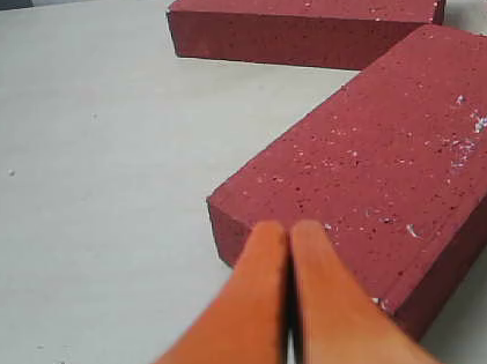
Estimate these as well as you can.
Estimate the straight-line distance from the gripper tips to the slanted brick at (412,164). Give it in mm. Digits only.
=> 202
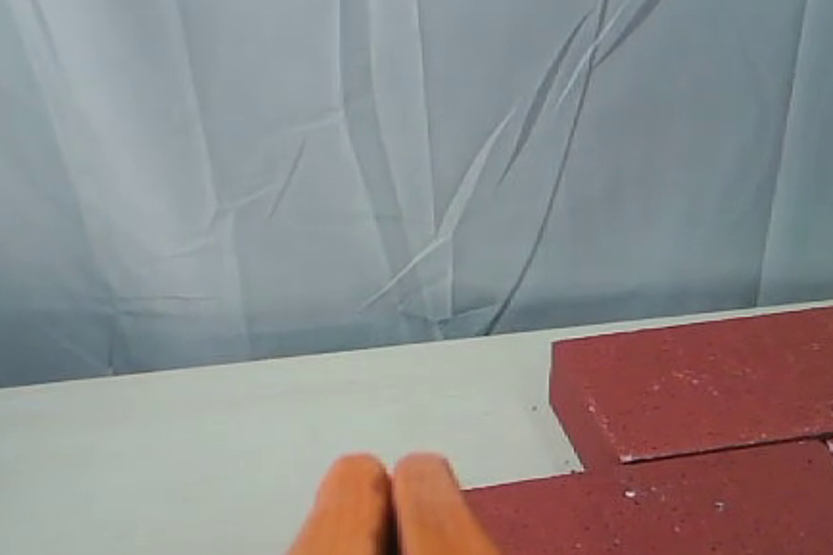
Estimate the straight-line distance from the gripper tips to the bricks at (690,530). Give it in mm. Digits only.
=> 382
